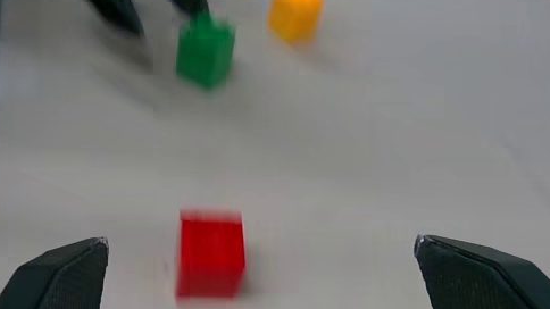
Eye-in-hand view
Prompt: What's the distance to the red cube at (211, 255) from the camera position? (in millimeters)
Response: Roughly 203mm.

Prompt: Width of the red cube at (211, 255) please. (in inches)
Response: Roughly 1.2in.

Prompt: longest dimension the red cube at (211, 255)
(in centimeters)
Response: Roughly 4.3cm.

